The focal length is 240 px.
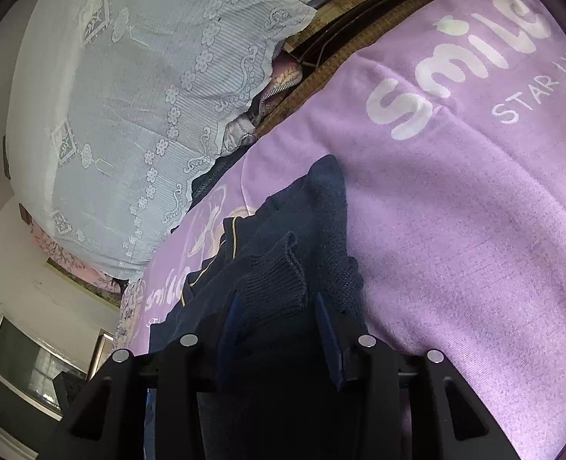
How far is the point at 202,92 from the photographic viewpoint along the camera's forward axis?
0.436m

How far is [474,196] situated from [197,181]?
2.209 ft

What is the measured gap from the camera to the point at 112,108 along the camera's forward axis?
1.522 feet

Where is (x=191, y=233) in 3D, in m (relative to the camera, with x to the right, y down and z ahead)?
(-0.200, 0.007, 0.485)

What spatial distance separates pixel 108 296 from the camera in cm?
145.3

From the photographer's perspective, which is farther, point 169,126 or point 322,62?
point 169,126

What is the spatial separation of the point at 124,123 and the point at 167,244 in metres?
0.385

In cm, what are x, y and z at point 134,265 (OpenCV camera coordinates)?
(-70.6, 16.4, 94.4)

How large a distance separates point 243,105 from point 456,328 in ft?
1.677

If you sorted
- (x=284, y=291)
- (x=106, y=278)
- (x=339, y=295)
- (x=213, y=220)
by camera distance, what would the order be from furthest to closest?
(x=106, y=278), (x=213, y=220), (x=284, y=291), (x=339, y=295)

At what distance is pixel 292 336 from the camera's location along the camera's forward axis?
0.132 metres

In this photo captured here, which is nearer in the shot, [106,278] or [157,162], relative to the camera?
[157,162]

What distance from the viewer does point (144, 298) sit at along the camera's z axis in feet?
2.027

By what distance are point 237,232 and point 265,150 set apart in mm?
116

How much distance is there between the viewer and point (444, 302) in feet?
0.248

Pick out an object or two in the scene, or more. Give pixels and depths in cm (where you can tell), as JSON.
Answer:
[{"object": "window", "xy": [21, 366]}, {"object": "purple blanket", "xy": [468, 244], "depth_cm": 7.7}]

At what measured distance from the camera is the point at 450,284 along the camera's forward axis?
0.251ft

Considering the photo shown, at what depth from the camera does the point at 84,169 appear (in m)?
0.586
